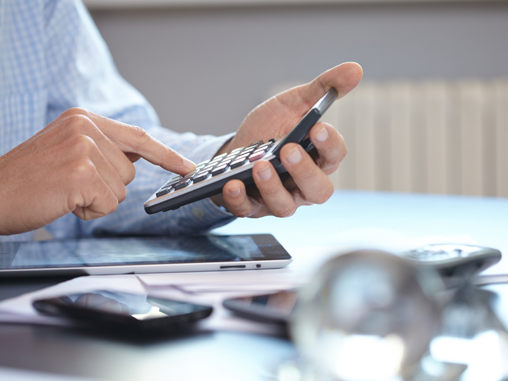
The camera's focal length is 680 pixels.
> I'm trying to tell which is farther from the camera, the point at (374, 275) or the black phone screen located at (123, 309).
The black phone screen located at (123, 309).
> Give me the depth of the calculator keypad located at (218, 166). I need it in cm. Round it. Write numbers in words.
Fifty-five centimetres.
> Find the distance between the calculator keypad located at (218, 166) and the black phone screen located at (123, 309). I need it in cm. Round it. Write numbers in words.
Nineteen centimetres.
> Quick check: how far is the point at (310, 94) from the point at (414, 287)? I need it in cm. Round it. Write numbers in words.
Thirty-six centimetres.
